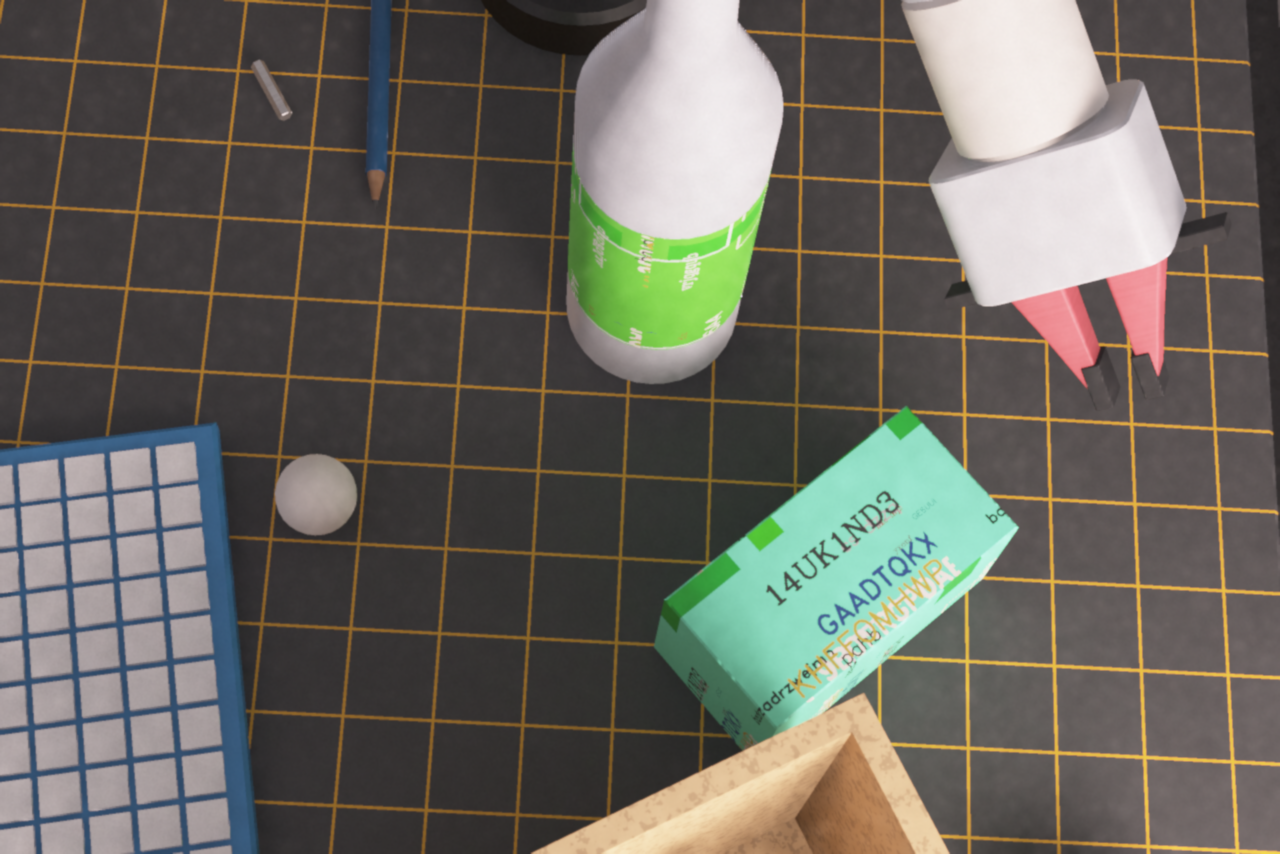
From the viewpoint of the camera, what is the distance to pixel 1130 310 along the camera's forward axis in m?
0.84

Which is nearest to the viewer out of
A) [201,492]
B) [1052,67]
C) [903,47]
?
[1052,67]

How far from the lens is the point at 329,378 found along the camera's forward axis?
3.115 ft

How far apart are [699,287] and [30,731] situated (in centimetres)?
32.3

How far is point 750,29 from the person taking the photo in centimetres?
102.0

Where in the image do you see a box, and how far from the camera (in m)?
(832,582), 0.851 m

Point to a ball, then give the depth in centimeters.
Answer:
[316, 494], 89.6 centimeters

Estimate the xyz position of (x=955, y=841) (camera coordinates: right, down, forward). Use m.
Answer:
(0.129, 0.170, 0.893)

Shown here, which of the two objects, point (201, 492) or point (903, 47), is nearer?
point (201, 492)

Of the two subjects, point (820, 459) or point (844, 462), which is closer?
point (844, 462)

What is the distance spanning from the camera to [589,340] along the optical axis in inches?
37.08

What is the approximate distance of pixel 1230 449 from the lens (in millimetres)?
959

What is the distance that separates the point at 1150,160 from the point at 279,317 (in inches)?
15.07

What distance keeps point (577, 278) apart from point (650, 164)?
0.449 feet

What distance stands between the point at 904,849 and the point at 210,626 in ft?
1.03

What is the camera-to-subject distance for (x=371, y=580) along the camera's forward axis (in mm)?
919

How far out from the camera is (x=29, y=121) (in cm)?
98.5

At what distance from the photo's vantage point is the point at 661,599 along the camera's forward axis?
36.32 inches

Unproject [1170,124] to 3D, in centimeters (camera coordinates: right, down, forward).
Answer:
(24.7, -14.1, 101.3)
